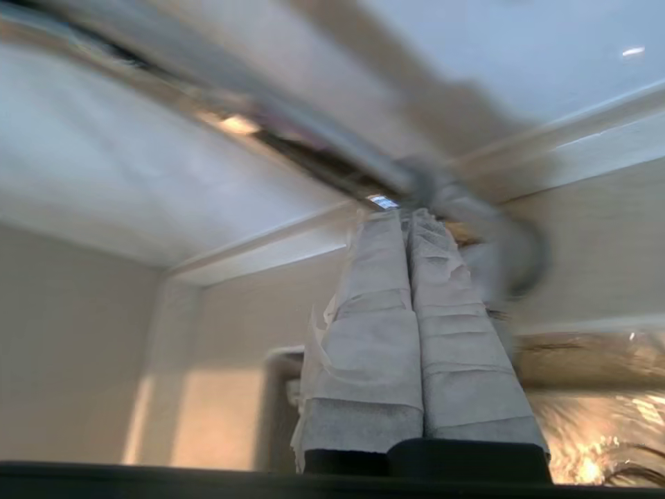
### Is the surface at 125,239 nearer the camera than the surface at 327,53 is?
No

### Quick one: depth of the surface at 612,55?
19.0 centimetres

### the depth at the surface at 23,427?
43.0 centimetres

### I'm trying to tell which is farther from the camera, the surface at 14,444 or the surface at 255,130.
The surface at 14,444

